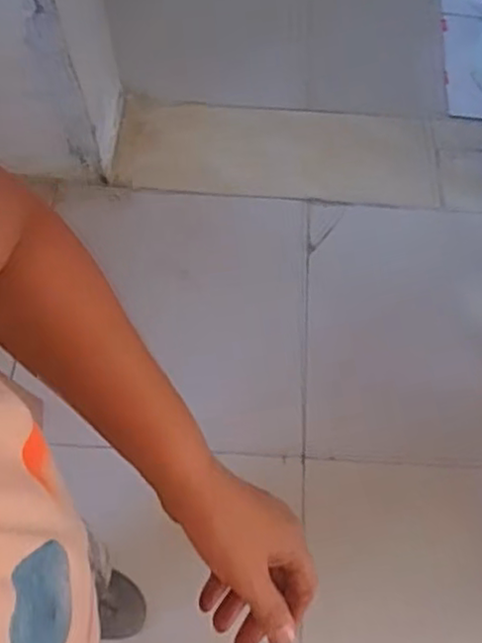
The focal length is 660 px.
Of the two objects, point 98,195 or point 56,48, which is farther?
point 98,195

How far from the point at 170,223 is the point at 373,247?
0.493 m

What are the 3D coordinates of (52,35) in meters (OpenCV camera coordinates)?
(-0.328, -0.503, 1.108)

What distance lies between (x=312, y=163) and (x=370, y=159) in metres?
0.157

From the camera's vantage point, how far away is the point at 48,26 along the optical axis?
1.077m

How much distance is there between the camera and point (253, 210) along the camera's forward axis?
1.572m

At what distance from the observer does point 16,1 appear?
1037 millimetres

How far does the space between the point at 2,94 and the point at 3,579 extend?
1.185 meters

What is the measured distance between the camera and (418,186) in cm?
168.4

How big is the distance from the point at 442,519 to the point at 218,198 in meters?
0.851

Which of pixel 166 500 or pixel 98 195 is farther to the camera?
pixel 98 195

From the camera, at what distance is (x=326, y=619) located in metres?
1.356

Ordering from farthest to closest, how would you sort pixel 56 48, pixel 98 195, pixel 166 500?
pixel 98 195 → pixel 56 48 → pixel 166 500

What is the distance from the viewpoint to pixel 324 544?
4.592ft

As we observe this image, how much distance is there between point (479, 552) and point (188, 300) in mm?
826

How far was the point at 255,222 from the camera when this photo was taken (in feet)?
5.167

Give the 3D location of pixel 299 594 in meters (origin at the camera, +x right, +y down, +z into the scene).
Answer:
(0.040, 0.176, 0.467)

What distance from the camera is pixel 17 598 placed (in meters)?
0.264

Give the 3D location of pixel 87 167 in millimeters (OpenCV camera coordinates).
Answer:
(-345, -354, 1474)

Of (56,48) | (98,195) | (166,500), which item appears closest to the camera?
(166,500)

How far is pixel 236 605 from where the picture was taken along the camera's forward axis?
486mm

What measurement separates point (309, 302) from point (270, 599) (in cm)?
119.8
